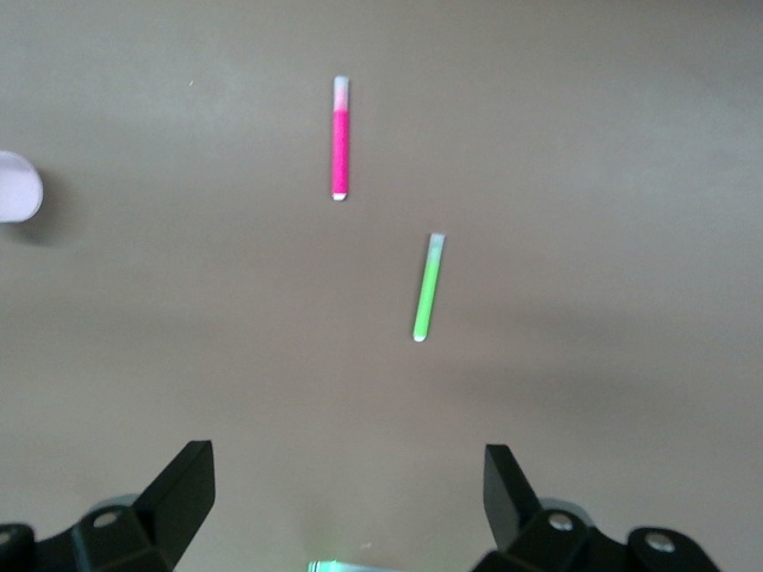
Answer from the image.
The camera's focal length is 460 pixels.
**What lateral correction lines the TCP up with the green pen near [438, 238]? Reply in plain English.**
0.078 metres right to line up with the green pen near [438, 238].

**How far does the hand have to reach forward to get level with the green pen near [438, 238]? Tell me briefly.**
Around 0.393 metres to go.

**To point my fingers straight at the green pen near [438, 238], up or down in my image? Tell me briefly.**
Looks like up.

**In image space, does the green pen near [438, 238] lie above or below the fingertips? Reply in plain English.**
The green pen near [438, 238] appears above the fingertips in the 2D image.

